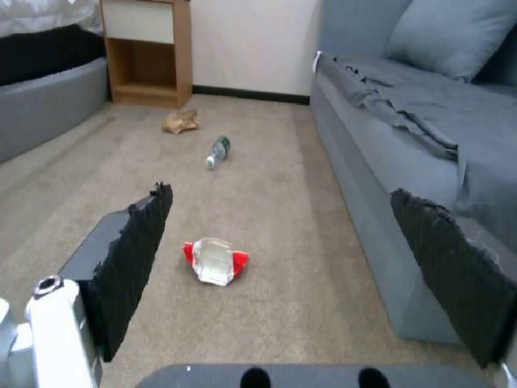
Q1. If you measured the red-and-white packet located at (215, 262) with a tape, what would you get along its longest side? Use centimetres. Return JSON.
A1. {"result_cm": 14.5}

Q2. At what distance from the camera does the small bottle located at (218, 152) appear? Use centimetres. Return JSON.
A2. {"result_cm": 105.5}

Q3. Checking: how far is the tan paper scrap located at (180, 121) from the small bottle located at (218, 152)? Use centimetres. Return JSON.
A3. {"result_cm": 35.1}

